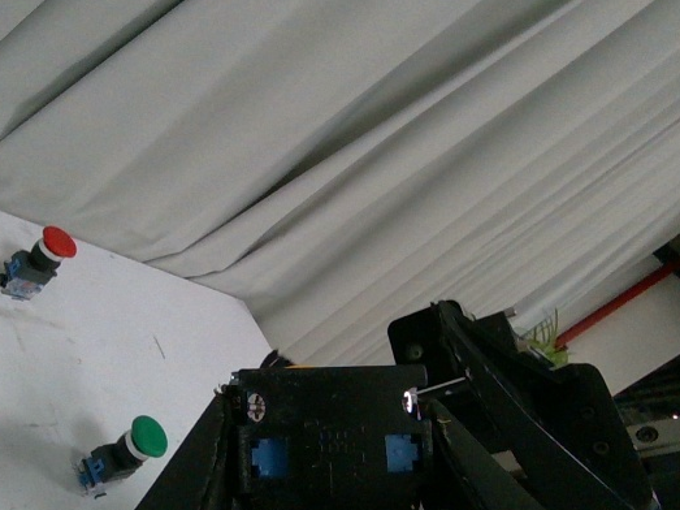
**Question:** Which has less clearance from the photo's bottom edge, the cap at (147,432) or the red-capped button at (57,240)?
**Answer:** The cap.

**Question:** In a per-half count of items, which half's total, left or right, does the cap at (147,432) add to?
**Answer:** Left.

